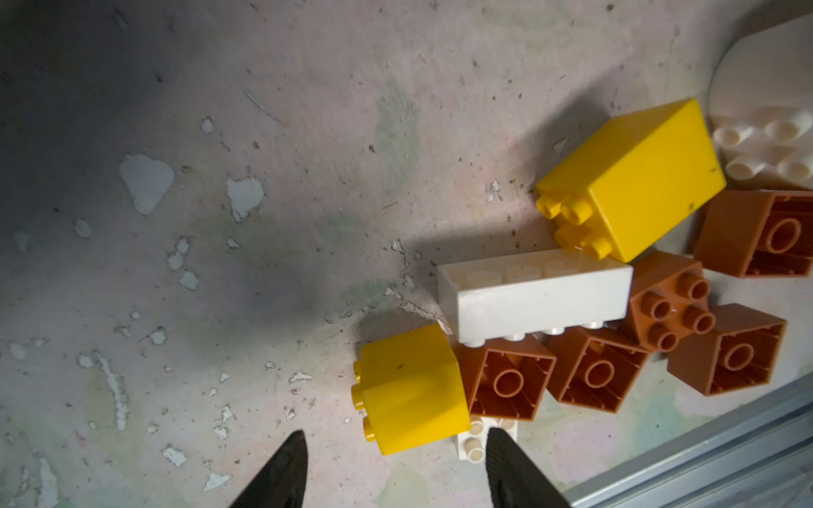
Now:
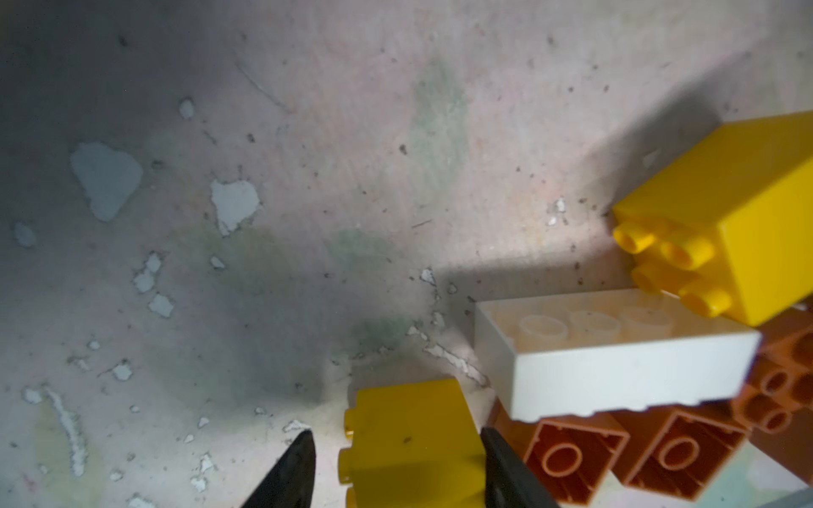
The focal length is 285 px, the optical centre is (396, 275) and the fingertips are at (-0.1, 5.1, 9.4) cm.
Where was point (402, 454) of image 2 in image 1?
[398, 375]
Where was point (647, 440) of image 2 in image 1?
[572, 363]
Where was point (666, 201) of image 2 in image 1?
[567, 177]
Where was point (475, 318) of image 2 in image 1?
[437, 278]
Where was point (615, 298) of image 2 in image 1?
[543, 255]
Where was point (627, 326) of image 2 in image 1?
[545, 272]
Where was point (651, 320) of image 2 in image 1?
[565, 267]
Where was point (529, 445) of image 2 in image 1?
[480, 370]
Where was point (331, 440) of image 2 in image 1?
[329, 388]
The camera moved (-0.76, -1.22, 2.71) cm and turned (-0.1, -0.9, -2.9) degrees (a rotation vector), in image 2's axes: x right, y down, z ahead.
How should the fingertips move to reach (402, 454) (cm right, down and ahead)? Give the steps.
Match in image 1: (398, 375)
Lens distortion: small
With the camera's turn undone = (398, 375) rotated by (0.1, 0.9, 2.9) degrees = (397, 375)
Parallax in y = 375 − 454 = -79 px
Pixels from centre = 375 − 275 = 100 px
Depth = (focal length × move down − pixels from centre × move ahead) / parallax = (285 × (-1.22) − 100 × 2.71) / (-79) = (-347.7 − 271) / (-79) = -618.7 / (-79) = 7.8 cm
Right of the camera ≈ 0.2 cm
Down from the camera ≈ 4.6 cm
Offset = (right, down, depth) − fingertips = (0.2, 4.6, 7.8) − (-0.1, 5.1, 9.4) = (0.3, -0.5, -1.6) cm
Would closing now pinch that exact spot? maybe
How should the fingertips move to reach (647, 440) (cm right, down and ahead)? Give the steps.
Match in image 1: (572, 363)
Lens distortion: small
With the camera's turn undone = (572, 363) rotated by (0.1, 0.9, 2.9) degrees = (573, 372)
Parallax in x = 573 − 647 = -74 px
Pixels from centre = 573 − 396 = 177 px
Depth = (focal length × move right − pixels from centre × move ahead) / parallax = (285 × (-0.76) − 177 × 2.71) / (-74) = (-216.6 − 479.67) / (-74) = -696.27 / (-74) = 9.4 cm
Right of the camera ≈ 8.3 cm
Down from the camera ≈ 5.1 cm
Offset = (right, down, depth) − fingertips = (8.3, 5.1, 9.4) − (-0.1, 5.1, 9.4) = (8.4, 0.0, 0.0) cm
Would closing now pinch that exact spot? no
